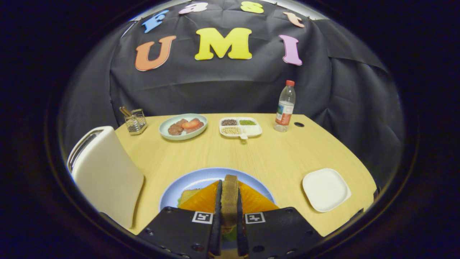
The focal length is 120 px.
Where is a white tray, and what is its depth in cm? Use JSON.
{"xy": [245, 128], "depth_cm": 44.5}
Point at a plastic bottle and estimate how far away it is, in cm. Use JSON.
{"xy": [286, 103], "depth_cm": 38.6}
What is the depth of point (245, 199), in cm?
9.7
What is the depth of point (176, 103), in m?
0.67
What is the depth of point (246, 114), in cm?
61.8
